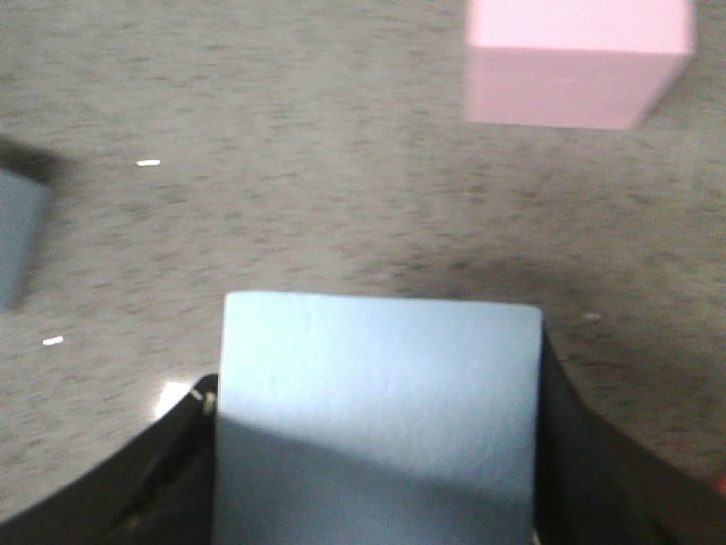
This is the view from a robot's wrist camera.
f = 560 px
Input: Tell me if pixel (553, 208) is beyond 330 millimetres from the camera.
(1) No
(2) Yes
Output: (1)
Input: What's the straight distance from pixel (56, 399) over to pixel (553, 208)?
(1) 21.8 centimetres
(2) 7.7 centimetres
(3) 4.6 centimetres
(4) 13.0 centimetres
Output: (1)
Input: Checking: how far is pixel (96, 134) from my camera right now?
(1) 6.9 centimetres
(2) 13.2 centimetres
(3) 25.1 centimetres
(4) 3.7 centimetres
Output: (3)
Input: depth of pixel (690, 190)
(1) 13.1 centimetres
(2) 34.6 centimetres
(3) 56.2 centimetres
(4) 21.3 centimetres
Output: (4)
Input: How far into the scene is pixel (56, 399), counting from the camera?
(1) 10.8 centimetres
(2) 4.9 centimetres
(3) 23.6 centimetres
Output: (3)
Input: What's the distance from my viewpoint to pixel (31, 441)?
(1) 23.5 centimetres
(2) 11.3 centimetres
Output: (1)
